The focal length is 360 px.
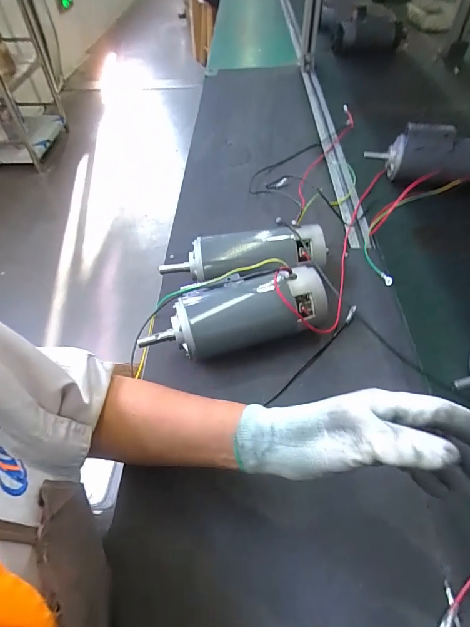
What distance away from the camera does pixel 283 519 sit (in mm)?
346

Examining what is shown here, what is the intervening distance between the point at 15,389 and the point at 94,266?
1729 millimetres

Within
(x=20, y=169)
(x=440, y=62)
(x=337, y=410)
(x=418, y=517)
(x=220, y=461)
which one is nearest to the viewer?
(x=337, y=410)

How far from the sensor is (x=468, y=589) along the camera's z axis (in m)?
0.308

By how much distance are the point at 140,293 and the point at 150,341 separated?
1386 mm

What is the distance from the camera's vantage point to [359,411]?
10.14 inches

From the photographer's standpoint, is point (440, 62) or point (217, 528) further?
point (440, 62)

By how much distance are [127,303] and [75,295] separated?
0.287 m

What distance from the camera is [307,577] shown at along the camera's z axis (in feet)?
1.047

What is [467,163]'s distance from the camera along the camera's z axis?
64.3 cm

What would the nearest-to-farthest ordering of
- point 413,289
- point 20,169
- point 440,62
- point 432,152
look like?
point 413,289 < point 432,152 < point 440,62 < point 20,169

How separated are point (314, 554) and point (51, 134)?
108.27 inches

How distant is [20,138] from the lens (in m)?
2.218

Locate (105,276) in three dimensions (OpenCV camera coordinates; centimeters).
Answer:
(-65.3, -18.5, 183.4)

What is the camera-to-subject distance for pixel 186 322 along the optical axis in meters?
0.422

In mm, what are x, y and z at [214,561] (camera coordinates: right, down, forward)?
(-19, 224, 327)

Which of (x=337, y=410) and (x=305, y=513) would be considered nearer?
(x=337, y=410)

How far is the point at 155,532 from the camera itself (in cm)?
33.7

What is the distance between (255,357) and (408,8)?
1.701m

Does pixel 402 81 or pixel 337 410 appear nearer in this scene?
pixel 337 410

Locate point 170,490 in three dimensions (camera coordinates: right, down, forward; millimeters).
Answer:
(-64, 174, 358)

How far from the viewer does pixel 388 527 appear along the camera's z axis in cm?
33.4

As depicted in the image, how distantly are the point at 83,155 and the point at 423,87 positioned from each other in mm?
2093
